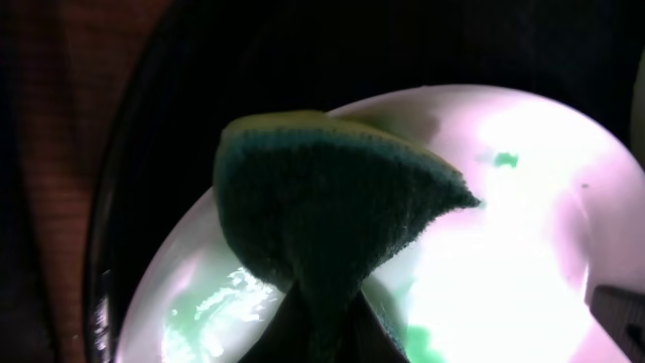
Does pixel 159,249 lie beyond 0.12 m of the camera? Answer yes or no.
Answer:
no
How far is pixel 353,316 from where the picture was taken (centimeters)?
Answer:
7.1
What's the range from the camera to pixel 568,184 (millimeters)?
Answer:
117
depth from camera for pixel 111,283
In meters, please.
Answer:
0.099
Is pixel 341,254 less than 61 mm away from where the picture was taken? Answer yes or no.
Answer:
no
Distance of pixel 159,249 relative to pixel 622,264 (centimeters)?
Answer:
16.4
